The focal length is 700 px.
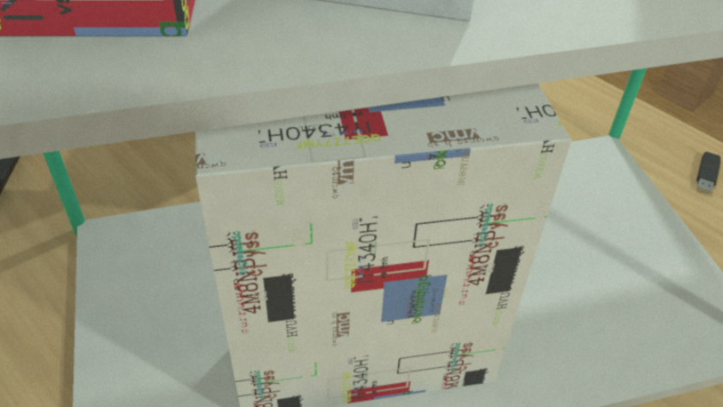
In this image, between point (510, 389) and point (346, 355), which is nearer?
point (346, 355)

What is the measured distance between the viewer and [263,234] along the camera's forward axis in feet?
1.059

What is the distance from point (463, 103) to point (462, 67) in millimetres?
106

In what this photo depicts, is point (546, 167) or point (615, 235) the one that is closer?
point (546, 167)

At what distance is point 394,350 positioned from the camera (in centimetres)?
41.5

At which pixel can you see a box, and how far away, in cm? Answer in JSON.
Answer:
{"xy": [377, 243], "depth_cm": 34.2}

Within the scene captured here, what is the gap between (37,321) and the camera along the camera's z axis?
503 mm

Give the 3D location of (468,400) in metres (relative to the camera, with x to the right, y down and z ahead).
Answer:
(0.070, 0.128, 0.456)

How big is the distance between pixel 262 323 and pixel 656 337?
0.951 feet

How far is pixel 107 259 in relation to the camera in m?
0.529

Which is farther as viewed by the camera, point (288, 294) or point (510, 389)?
point (510, 389)

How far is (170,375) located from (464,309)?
20.3 centimetres

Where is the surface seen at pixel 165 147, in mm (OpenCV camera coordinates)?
(-177, -50, 635)

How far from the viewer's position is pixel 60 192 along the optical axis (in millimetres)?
524

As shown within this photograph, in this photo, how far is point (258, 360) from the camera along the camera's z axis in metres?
0.397

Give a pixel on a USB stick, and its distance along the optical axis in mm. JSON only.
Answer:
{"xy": [708, 171], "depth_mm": 623}

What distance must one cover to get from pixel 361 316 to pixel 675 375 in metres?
0.237

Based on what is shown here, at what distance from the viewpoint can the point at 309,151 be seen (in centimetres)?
30.2

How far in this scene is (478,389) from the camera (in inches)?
18.19
